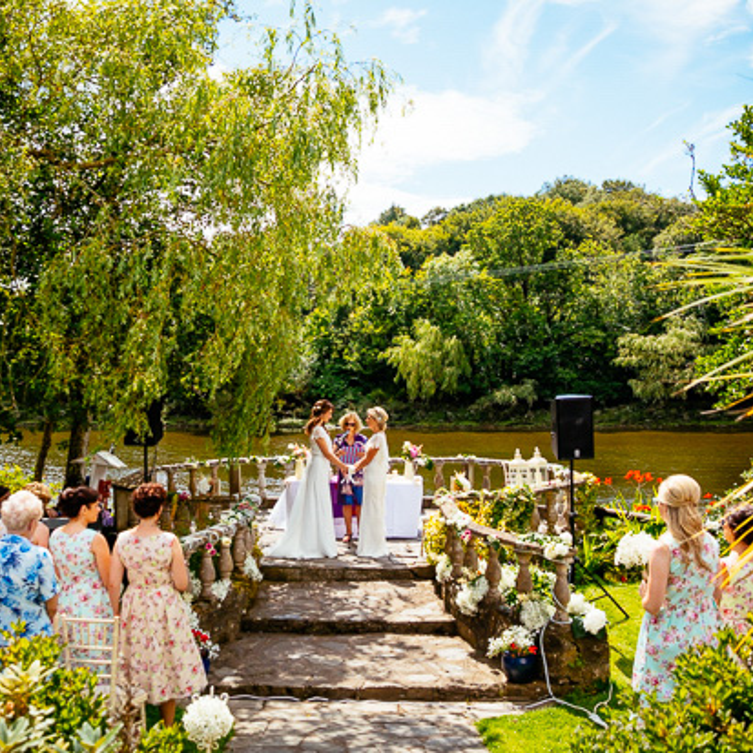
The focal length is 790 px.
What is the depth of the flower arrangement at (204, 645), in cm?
637.3
